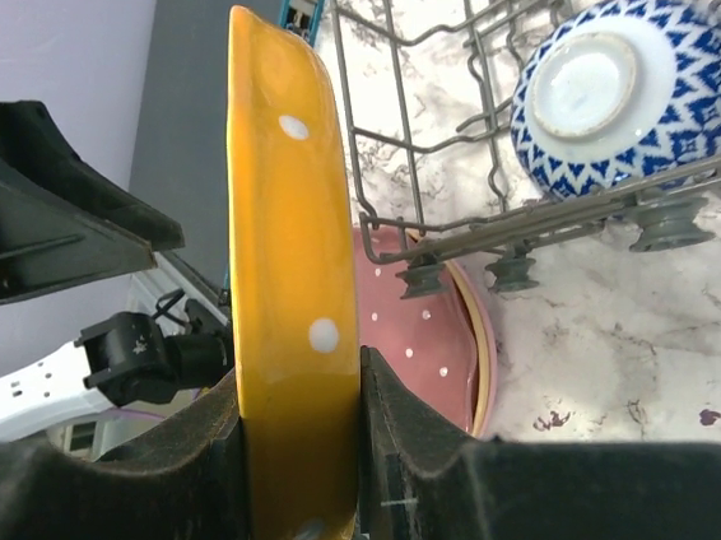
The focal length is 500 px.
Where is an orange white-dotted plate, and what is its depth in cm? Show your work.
Pixel: (291, 228)
Opposite edges: (232, 302), (355, 294)
Apparent size = √((355 − 232)² + (302 − 294)²) = 123 px
True size ≈ 2.4 cm
Distance = focal length × true size / apparent size = 500 × 2.4 / 123 = 9.8 cm
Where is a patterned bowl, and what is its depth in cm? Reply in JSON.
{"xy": [631, 92], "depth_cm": 22.1}
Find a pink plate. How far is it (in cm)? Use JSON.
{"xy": [421, 334], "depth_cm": 34.1}
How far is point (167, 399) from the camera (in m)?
0.521
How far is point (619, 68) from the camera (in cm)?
22.5
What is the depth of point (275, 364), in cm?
9.1
